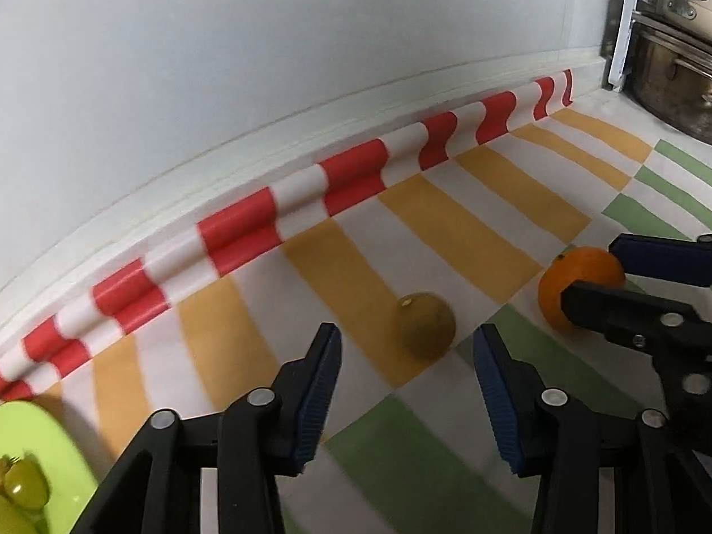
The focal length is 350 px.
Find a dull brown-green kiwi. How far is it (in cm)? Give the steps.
Pixel: (425, 324)
Edge pixels: (394, 325), (455, 325)
Size in pixels = 455 - 394 = 61 px
Actual size: about 2.5 cm
Depth = focal length * actual size / size in pixels = 350 * 2.5 / 61 = 14.3 cm
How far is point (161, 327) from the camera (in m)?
0.151
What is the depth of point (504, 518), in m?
0.095
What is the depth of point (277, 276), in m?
0.178
